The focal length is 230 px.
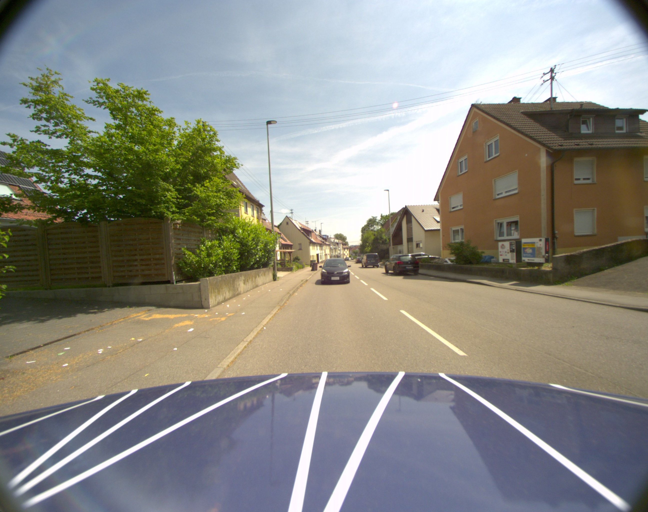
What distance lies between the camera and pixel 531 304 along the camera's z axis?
7141 millimetres

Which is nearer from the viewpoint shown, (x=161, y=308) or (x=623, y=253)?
(x=161, y=308)

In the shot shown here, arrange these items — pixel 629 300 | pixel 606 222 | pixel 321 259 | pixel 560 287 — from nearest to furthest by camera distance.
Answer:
pixel 629 300 < pixel 560 287 < pixel 606 222 < pixel 321 259

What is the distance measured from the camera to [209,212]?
848 cm

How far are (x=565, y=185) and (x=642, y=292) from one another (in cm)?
803

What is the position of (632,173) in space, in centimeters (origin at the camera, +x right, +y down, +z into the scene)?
(1691, -469, 1254)

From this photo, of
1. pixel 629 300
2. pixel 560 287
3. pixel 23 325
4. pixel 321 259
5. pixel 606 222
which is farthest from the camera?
pixel 321 259

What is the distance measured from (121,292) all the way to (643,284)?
1647 cm

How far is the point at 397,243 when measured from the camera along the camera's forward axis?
4063cm

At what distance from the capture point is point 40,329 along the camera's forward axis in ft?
16.0

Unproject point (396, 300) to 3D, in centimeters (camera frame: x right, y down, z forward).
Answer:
(262, 154, 835)

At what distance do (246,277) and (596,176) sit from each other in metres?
19.1

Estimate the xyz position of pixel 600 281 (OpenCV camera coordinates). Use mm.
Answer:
(10061, 848, 8304)

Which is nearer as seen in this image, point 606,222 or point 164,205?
point 164,205

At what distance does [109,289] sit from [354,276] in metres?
14.7

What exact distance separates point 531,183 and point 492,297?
30.5 ft

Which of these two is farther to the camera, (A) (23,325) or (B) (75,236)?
(B) (75,236)

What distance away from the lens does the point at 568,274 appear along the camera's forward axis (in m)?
8.97

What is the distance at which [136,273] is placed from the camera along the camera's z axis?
22.0 feet

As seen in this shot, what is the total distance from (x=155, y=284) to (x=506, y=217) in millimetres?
18988

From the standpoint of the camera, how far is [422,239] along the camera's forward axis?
95.5 feet

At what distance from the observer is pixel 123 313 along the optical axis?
20.4 ft

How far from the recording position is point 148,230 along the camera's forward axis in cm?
668
